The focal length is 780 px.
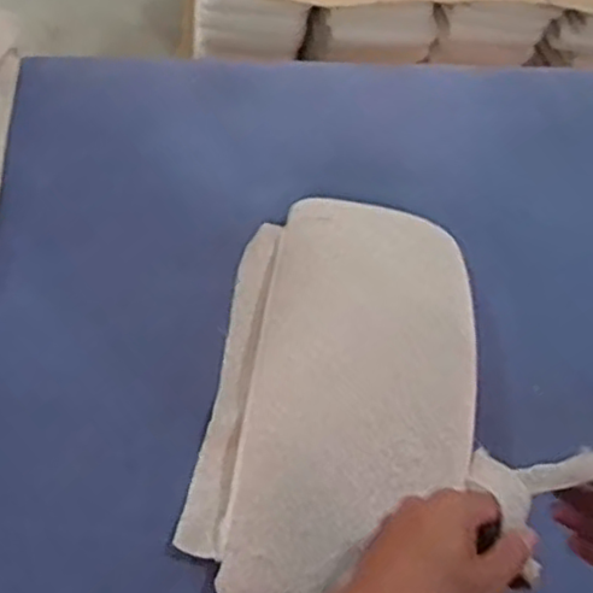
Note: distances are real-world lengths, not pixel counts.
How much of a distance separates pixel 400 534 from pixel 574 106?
2.493 feet

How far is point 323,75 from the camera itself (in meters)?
1.004

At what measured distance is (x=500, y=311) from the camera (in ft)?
2.939

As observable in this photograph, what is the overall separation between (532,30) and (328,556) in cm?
120.7

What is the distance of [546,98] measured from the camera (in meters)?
1.030

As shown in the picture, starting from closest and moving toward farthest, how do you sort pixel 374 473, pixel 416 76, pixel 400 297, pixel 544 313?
1. pixel 374 473
2. pixel 400 297
3. pixel 544 313
4. pixel 416 76

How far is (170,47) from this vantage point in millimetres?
1924

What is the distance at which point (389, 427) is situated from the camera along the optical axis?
2.388ft

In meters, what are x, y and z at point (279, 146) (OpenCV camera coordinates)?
(-0.021, -0.181, 0.936)

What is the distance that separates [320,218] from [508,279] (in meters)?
0.230

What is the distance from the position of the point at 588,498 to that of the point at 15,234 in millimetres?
626

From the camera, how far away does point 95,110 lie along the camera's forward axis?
92.2 cm

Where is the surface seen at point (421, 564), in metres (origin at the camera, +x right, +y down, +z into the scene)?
(0.069, 0.149, 0.443)

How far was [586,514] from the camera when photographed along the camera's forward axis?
0.563m

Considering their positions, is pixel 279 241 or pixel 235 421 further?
pixel 279 241

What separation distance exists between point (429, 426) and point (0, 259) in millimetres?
485

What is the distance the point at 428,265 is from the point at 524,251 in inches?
6.07

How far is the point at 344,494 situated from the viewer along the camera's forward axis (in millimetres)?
696

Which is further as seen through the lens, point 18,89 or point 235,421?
point 18,89

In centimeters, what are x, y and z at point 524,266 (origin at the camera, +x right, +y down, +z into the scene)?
(26.3, -3.5, 92.5)

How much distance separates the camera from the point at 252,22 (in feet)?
4.883

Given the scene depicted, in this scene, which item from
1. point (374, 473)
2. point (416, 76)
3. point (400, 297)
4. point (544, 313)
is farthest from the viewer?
point (416, 76)

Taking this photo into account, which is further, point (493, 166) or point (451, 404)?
point (493, 166)
